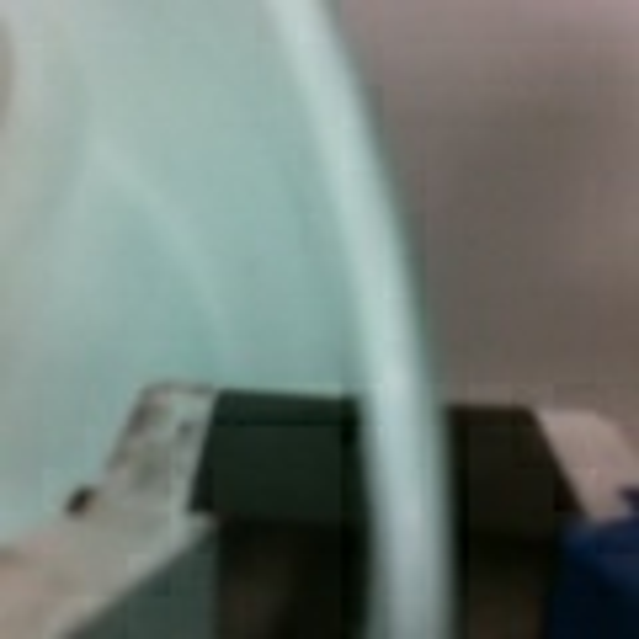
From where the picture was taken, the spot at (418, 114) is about 16.8 cm away.
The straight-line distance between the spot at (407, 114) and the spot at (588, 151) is 4.1 cm.
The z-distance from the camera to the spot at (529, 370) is 15.2 cm.
